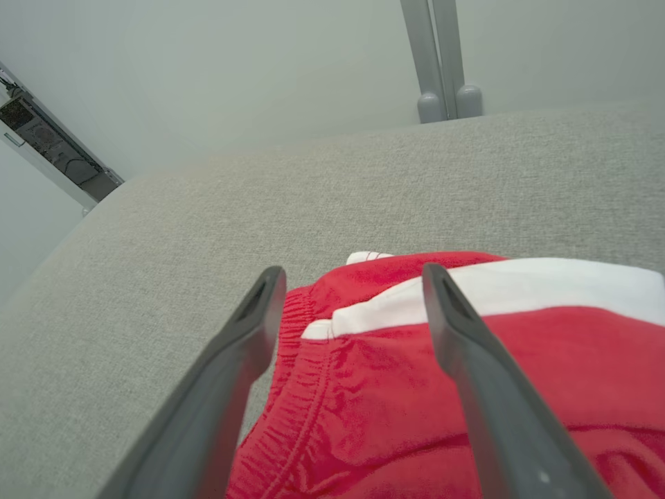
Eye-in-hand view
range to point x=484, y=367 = 2.8 in
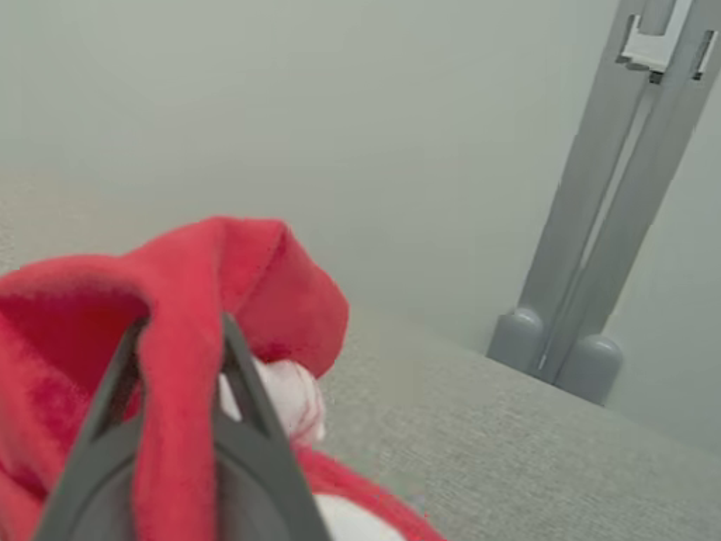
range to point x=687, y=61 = 23.0 in
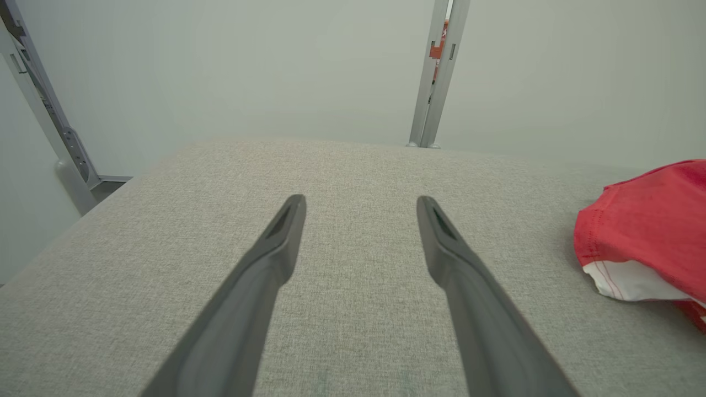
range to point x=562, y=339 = 7.3 in
